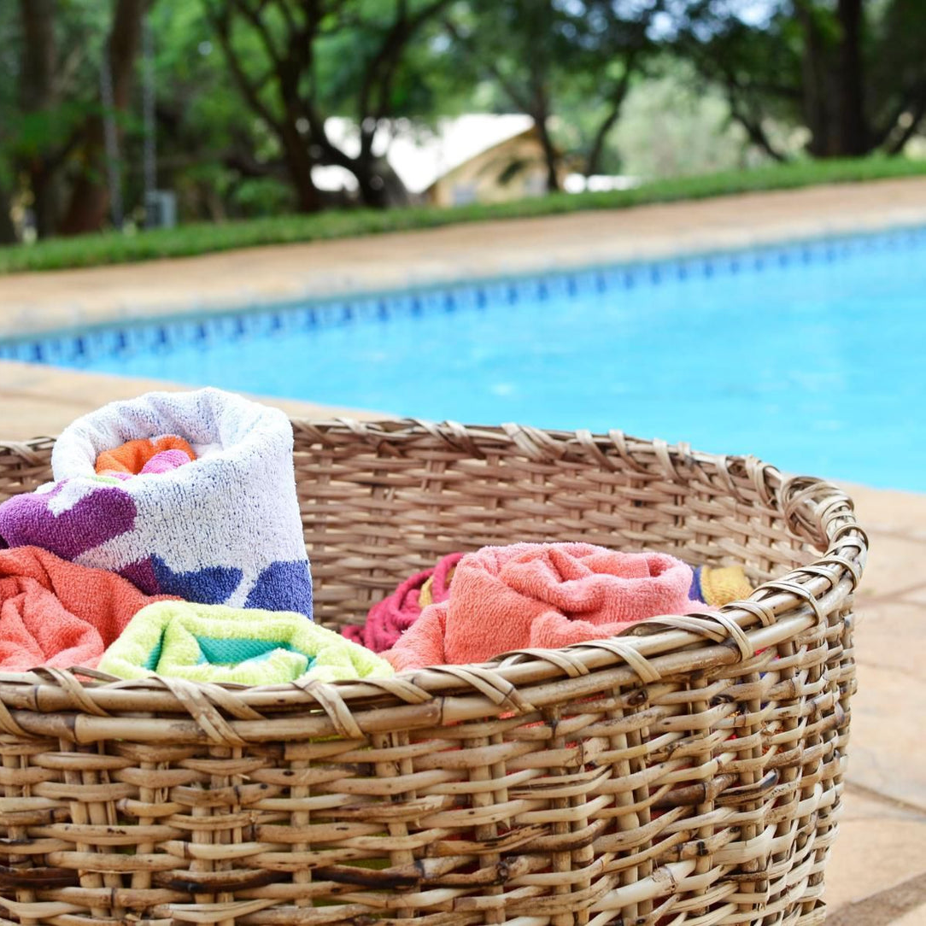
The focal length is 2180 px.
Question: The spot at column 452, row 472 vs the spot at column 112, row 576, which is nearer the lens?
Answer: the spot at column 112, row 576

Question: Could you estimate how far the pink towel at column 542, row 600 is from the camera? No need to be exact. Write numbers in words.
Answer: one hundred twenty-eight centimetres

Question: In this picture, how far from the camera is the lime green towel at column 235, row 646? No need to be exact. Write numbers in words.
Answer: one hundred twenty-four centimetres

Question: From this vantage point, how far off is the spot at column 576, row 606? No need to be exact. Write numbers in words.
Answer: one hundred twenty-six centimetres

